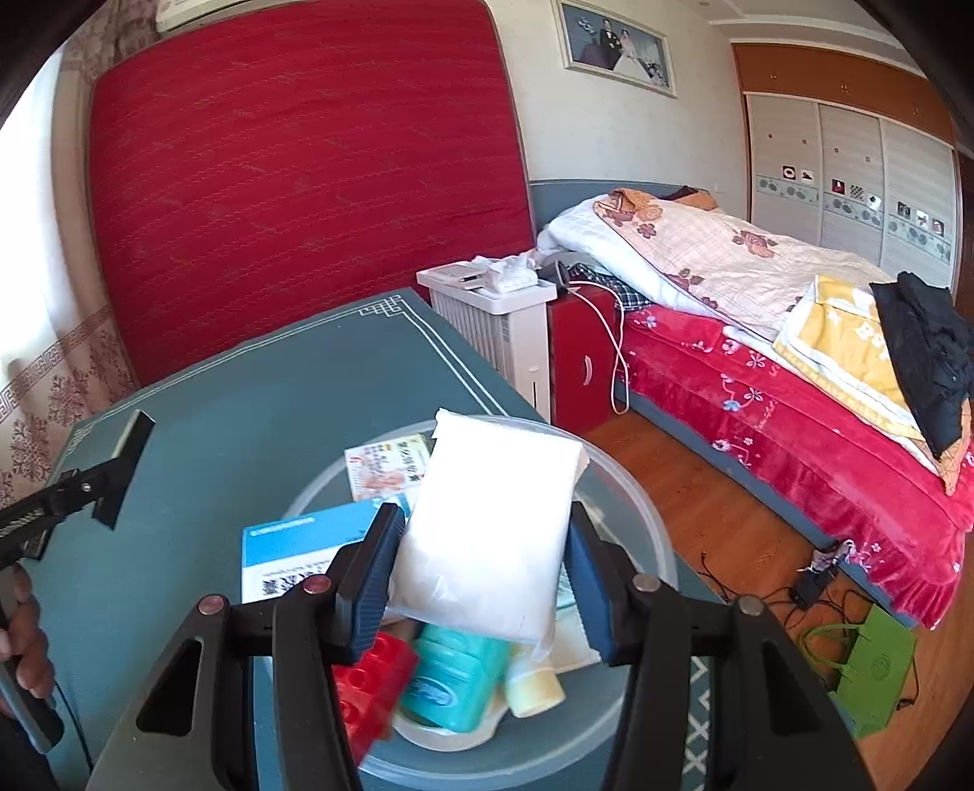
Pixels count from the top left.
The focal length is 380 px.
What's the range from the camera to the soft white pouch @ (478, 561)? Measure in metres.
I'd say 0.10 m.
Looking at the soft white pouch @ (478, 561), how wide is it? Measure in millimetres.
Looks like 45 mm.
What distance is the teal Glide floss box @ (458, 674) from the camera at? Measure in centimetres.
I'd estimate 12 cm.
